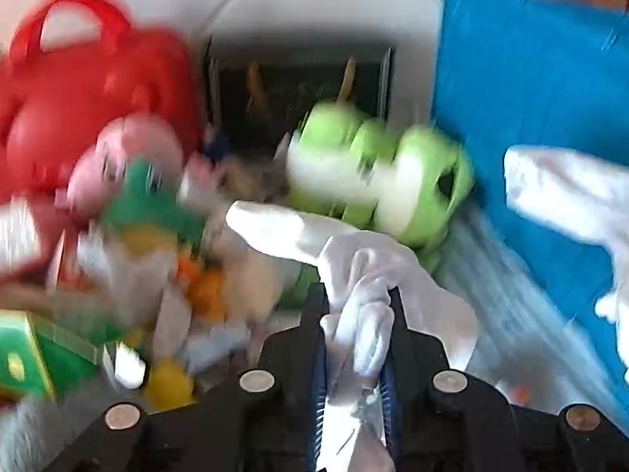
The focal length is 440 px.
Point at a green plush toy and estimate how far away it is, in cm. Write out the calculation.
Pixel: (364, 175)
Opposite edges: (289, 142), (462, 201)
Size in pixels = sqrt((462 - 289)^2 + (201 - 142)^2) = 183 px
Real size ≈ 19.3 cm
Distance = focal length * real size / size in pixels = 440 * 19.3 / 183 = 46.4 cm
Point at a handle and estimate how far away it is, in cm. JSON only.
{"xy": [111, 18], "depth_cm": 42.2}
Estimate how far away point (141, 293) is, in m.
0.288
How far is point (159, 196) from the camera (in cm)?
36.5
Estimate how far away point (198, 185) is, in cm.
39.9
